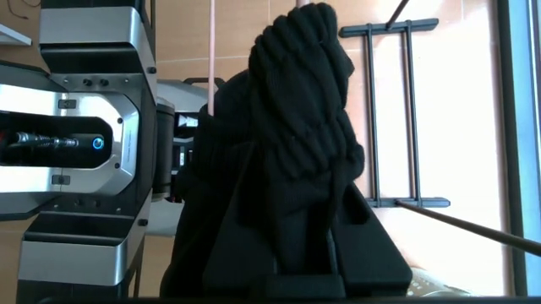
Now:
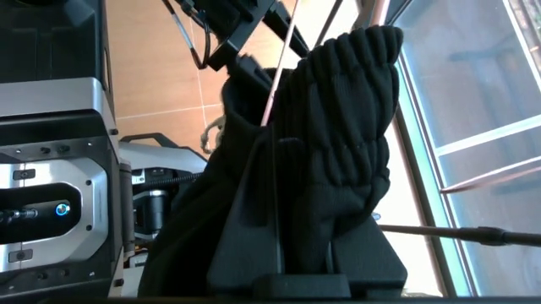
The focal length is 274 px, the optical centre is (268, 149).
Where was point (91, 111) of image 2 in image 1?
[127, 45]
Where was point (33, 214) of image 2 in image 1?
[74, 144]
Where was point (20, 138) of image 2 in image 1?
[67, 68]
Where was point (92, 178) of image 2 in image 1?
[124, 116]
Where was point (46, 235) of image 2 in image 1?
[83, 165]
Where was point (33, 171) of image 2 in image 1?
[74, 101]
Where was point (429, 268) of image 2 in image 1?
[498, 274]
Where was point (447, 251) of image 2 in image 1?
[530, 261]
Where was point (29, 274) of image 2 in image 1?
[68, 197]
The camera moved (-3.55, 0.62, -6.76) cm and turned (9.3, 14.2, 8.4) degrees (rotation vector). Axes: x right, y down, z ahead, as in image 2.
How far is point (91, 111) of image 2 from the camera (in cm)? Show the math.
In image 1: (127, 45)
Lens distortion: small
Corrected for the turn = (127, 45) rotated by (-9.3, -14.2, -8.4) degrees = (23, 109)
Parallax in x = 23 - 91 = -68 px
Pixels from centre = 23 - 268 = -245 px
Depth = (focal length * move right - pixels from centre * move ahead) / parallax = (274 * (-3.55) - (-245) * (-6.76)) / (-68) = (-972.7 - 1656.2) / (-68) = -2628.9 / (-68) = 38.7 cm
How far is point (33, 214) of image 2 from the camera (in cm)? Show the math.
In image 1: (74, 144)
Lens distortion: small
Corrected for the turn = (74, 144) rotated by (-9.3, -14.2, -8.4) degrees = (-54, 236)
Parallax in x = -54 - 33 = -87 px
Pixels from centre = -54 - 268 = -322 px
Depth = (focal length * move right - pixels from centre * move ahead) / parallax = (274 * (-3.55) - (-322) * (-6.76)) / (-87) = (-972.7 - 2176.72) / (-87) = -3149.42 / (-87) = 36.2 cm
